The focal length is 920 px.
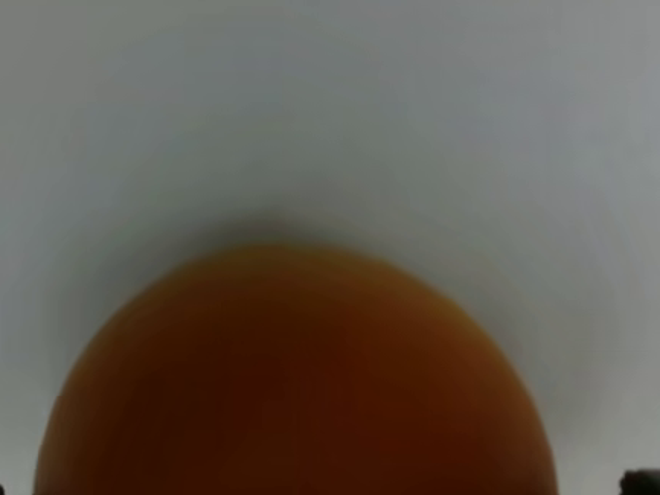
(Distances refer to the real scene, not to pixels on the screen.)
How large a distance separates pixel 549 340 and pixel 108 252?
6.2cm

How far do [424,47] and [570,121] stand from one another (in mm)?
22

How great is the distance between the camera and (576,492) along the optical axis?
0.14 m

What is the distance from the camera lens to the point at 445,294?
0.418 feet

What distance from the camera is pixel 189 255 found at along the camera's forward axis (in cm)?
12.7

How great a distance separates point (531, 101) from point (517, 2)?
0.51 inches

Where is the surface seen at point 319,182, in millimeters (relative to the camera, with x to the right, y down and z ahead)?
(-1, -9, 126)

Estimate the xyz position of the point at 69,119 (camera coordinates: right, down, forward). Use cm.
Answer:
(-3.5, -1.7, 12.3)

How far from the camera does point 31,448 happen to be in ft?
0.43

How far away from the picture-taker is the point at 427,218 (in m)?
0.13

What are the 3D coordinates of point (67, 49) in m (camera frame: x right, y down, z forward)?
(-0.034, -0.026, 0.121)

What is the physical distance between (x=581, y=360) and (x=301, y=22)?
0.06 metres

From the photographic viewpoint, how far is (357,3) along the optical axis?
0.12 metres

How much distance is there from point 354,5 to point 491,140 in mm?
26

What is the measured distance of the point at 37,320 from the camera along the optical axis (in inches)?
5.00

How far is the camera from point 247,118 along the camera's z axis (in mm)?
124

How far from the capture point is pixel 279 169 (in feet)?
0.41

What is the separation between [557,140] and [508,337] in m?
0.03
